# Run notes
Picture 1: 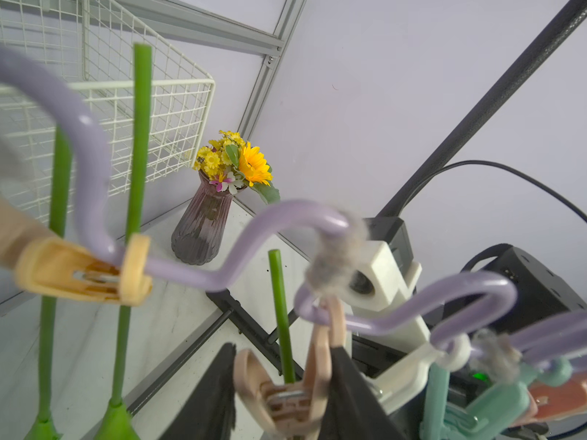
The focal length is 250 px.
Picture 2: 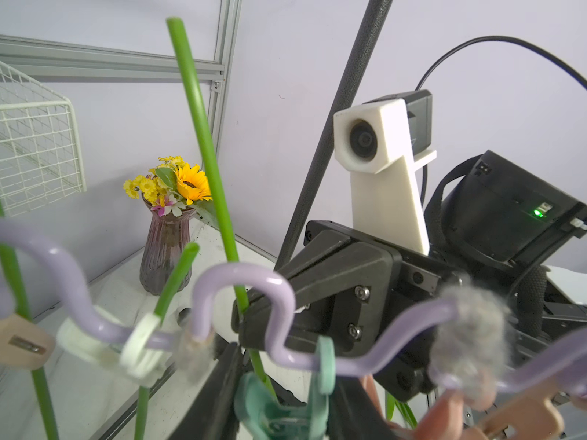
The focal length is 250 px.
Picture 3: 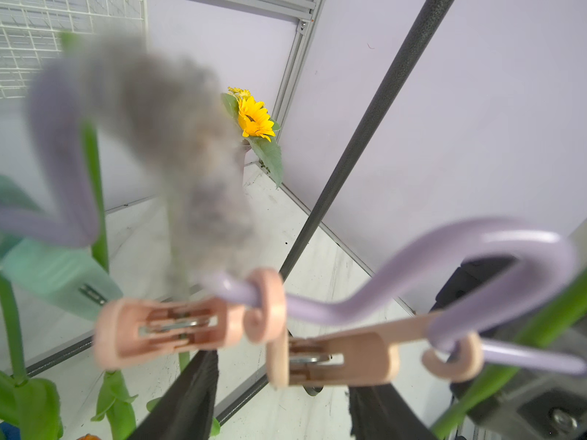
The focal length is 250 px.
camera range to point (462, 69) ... 441 mm
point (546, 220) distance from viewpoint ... 446 mm
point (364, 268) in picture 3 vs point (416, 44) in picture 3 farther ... Point (364, 268) in picture 3
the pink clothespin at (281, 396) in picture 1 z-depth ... 85 mm
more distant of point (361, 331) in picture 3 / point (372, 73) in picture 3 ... Point (372, 73) in picture 3
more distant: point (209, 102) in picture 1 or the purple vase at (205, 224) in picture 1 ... The purple vase at (205, 224) in picture 1
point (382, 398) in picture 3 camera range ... 69 mm
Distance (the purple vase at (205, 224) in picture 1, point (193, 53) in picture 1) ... 276 mm
